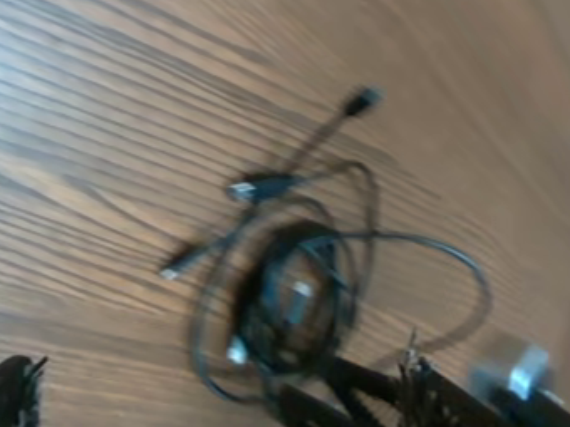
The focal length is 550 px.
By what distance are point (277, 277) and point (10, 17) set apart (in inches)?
9.33

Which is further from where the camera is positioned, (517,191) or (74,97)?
(517,191)

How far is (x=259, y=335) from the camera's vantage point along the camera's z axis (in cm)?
38.2

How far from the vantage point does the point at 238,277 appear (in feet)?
1.201

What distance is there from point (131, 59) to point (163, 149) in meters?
0.053

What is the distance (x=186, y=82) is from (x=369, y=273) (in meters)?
0.246

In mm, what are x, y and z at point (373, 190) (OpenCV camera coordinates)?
(71, -20, 459)

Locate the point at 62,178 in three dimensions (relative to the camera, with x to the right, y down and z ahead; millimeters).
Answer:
(-112, -18, 265)

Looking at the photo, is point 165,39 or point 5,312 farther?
point 165,39

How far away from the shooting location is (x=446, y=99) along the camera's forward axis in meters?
0.519

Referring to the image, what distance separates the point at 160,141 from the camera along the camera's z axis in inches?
11.91

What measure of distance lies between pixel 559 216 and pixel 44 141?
0.724 metres

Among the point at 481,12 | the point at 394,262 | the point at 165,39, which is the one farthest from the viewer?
the point at 481,12

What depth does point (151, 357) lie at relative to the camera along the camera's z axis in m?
0.325

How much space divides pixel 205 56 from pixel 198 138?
48 millimetres

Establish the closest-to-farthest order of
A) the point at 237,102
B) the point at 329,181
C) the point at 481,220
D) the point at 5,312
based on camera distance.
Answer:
1. the point at 5,312
2. the point at 237,102
3. the point at 329,181
4. the point at 481,220

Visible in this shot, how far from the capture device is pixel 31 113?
247 mm

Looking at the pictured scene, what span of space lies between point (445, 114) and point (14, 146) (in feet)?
1.295

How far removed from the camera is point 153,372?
0.328 metres

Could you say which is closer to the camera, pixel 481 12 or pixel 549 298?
pixel 481 12

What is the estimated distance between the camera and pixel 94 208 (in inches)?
11.03

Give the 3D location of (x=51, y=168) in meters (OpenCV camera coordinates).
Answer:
(-0.116, -0.022, 0.259)

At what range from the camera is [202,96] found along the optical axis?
0.318 meters
